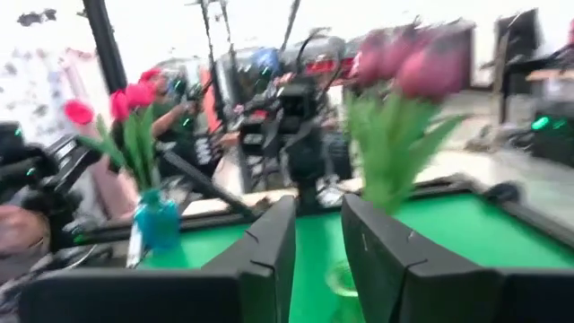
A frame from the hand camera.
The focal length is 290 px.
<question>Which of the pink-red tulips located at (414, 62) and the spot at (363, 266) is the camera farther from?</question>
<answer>the pink-red tulips located at (414, 62)</answer>
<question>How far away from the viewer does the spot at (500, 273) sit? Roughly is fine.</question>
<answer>~4 cm</answer>
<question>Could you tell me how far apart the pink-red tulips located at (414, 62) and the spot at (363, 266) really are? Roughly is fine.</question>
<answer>~16 cm</answer>
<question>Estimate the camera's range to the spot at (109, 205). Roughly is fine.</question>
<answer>~313 cm</answer>
